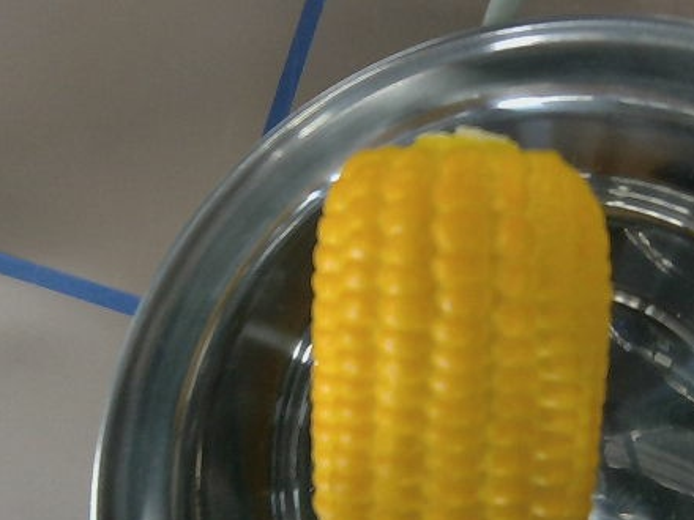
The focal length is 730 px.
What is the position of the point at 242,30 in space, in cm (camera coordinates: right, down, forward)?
(-5.0, -11.0, 35.7)

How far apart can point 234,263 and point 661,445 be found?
15.7 centimetres

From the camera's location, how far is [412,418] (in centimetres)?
11.6

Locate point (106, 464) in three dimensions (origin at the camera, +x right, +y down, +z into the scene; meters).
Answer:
(-0.066, 0.056, 0.203)

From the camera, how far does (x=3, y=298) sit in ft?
1.195

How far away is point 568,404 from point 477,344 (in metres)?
0.018

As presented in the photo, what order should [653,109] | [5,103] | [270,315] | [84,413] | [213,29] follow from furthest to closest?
1. [5,103]
2. [213,29]
3. [84,413]
4. [270,315]
5. [653,109]

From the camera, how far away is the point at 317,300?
0.126 metres

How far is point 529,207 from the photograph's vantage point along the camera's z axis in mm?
119

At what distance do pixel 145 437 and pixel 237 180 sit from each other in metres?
0.077

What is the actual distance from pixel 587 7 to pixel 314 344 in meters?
0.248

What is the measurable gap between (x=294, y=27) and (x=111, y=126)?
10.2cm

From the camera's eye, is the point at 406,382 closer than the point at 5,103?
Yes

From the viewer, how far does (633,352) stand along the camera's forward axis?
250 mm

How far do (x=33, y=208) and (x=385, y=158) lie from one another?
0.960ft

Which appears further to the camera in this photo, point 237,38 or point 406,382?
point 237,38

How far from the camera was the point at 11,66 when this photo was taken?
39.2 cm

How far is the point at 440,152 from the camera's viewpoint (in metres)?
0.125

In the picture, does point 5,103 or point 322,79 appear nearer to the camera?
point 322,79

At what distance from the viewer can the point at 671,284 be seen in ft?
0.770

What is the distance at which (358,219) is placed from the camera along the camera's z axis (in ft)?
0.398

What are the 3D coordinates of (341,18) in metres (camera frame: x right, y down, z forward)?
(-0.002, -0.112, 0.344)

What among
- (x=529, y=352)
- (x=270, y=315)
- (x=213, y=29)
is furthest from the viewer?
(x=213, y=29)
